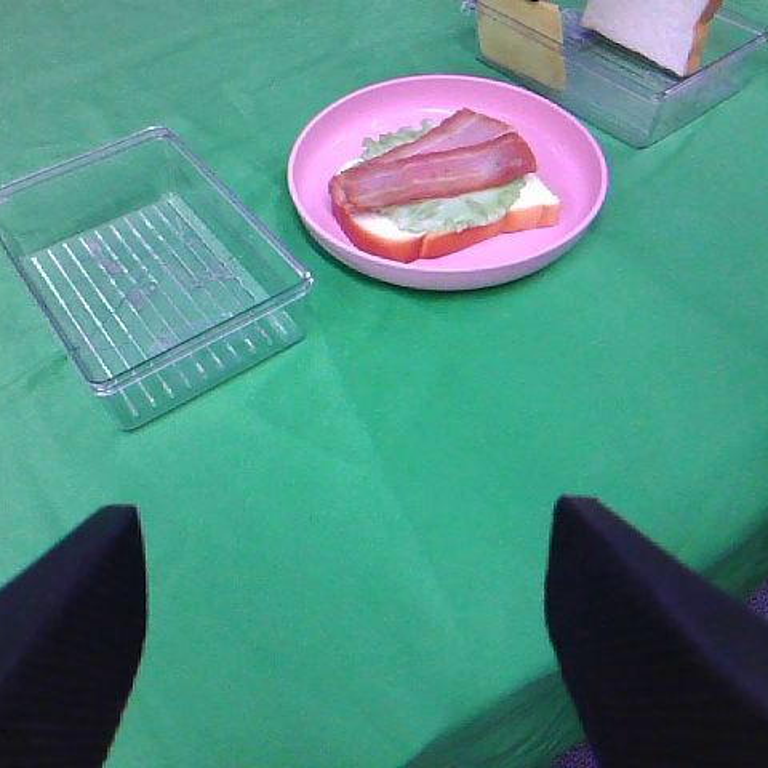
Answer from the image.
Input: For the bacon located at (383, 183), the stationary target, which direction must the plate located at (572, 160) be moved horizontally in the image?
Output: left
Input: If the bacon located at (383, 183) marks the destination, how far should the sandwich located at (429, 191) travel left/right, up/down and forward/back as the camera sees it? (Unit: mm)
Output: left: 30 / up: 6 / forward: 5
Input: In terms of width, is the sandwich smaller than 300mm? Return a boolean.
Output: True
